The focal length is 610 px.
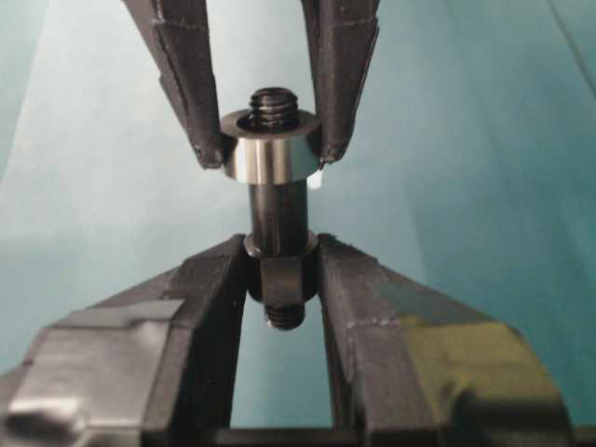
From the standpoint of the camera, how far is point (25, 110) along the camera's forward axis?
0.349 meters

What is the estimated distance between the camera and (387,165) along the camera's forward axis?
11.20 inches

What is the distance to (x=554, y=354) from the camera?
22.8cm

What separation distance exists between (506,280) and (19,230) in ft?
0.765

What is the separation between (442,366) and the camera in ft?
0.228

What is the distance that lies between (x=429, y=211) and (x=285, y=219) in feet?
0.455

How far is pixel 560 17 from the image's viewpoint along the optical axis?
30.4 cm

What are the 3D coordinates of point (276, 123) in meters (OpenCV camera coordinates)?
(-0.004, -0.024, 0.132)

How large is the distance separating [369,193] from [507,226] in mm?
62

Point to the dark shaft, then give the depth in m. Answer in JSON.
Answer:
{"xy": [277, 212], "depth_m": 0.142}

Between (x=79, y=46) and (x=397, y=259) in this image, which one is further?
(x=79, y=46)

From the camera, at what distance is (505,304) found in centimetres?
23.9

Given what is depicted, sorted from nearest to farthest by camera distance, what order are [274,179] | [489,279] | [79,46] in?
[274,179]
[489,279]
[79,46]

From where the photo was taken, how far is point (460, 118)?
0.288 m

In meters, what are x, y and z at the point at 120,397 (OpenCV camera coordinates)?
(-0.018, 0.017, 0.064)

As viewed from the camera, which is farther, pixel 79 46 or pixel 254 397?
pixel 79 46

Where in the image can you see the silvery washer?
(272,156)

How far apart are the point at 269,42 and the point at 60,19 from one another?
0.150 metres

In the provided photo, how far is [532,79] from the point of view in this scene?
0.290 metres
